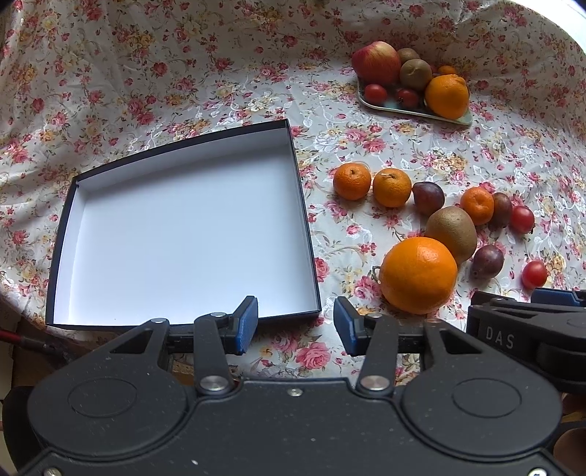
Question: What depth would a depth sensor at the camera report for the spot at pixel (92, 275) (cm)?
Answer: 26.8 centimeters

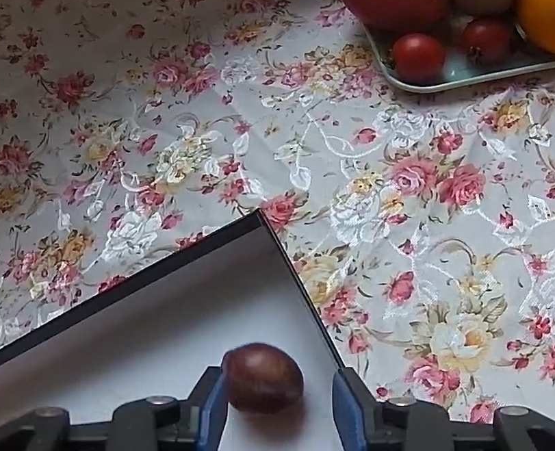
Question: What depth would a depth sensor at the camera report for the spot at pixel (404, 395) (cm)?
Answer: 22.1 centimeters

